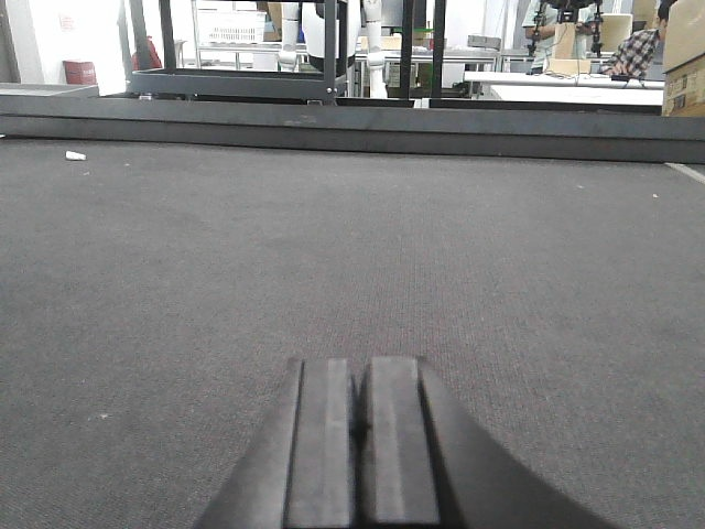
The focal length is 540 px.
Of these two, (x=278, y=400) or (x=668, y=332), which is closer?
(x=278, y=400)

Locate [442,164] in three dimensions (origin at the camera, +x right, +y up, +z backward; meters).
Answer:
(0.148, 0.134, -0.893)

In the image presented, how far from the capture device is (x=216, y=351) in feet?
1.27

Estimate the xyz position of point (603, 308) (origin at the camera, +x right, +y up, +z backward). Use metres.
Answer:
(0.206, -0.051, -0.450)

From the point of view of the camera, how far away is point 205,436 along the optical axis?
30.7 cm

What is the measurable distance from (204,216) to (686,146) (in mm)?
771

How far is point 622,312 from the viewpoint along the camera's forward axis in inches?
17.50

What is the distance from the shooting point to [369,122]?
37.57 inches

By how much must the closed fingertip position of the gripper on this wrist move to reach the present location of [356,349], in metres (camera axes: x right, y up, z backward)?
(0.003, -0.044, -0.270)

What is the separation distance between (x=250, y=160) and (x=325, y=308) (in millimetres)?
519

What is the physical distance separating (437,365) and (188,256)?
291 millimetres

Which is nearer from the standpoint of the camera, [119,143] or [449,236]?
[449,236]

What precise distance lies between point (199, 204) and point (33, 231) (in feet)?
0.61

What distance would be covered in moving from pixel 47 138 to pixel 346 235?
755 mm

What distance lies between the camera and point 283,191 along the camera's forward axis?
75.8cm

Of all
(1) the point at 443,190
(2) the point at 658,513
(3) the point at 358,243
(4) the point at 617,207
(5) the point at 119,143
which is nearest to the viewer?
(2) the point at 658,513

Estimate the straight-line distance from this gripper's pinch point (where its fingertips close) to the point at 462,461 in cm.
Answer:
4.4

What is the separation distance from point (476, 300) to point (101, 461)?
0.984 feet

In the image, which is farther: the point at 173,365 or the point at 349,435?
the point at 173,365

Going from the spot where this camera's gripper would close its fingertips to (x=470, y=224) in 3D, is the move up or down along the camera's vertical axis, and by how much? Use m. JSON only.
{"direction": "up", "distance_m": 0.056}

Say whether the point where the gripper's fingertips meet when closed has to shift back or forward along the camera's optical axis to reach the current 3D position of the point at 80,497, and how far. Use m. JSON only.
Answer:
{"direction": "forward", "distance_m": 0.147}

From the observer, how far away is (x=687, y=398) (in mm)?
343

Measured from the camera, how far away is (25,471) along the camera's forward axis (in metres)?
0.28

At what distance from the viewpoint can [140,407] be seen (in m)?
0.33

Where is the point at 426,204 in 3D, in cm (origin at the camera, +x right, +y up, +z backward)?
(9.7, 5.4, -70.5)

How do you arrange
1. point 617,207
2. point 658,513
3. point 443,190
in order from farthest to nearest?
1. point 443,190
2. point 617,207
3. point 658,513

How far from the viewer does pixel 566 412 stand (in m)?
0.33
